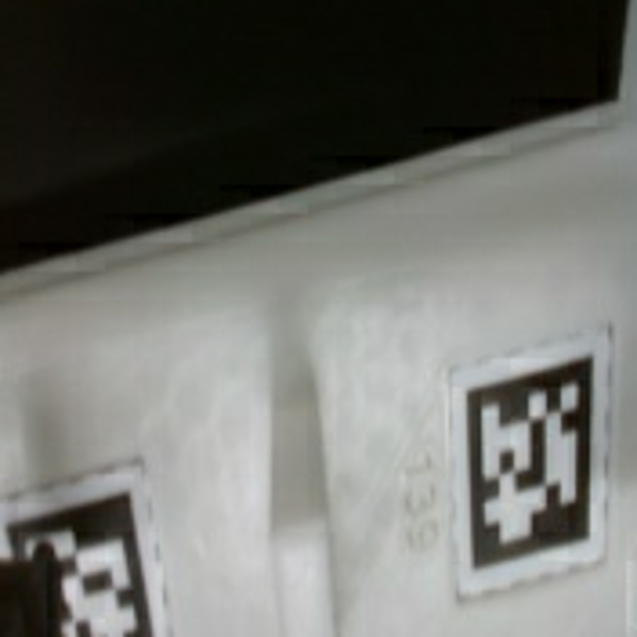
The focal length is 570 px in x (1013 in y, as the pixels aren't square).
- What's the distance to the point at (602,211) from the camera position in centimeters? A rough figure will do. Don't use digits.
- Nine centimetres
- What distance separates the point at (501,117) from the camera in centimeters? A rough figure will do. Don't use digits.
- Nine centimetres
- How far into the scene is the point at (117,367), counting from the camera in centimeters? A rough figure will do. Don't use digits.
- Nine centimetres
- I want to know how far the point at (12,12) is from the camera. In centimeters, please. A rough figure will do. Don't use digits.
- Nine centimetres
